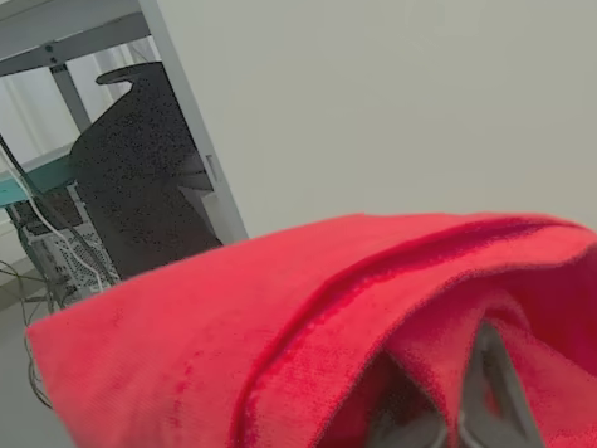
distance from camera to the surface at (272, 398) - 3.1 inches.
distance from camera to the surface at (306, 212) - 32.1 inches.
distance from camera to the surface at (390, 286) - 3.4 inches.
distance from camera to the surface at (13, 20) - 43.1 inches.
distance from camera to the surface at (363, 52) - 27.4 inches.
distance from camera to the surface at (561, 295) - 4.7 inches.
